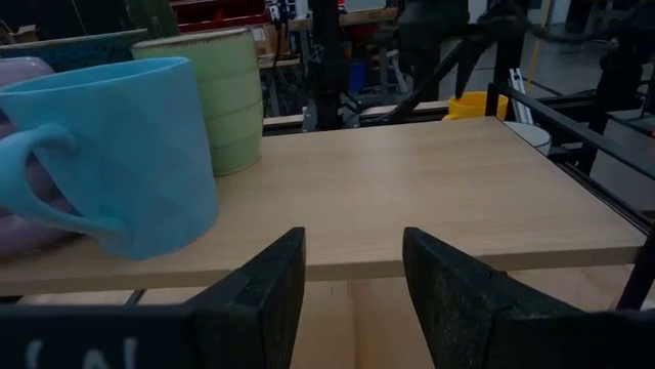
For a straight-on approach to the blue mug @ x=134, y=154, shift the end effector 105 mm left and 16 mm up.
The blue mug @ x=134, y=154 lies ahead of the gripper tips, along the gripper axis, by 58 mm.
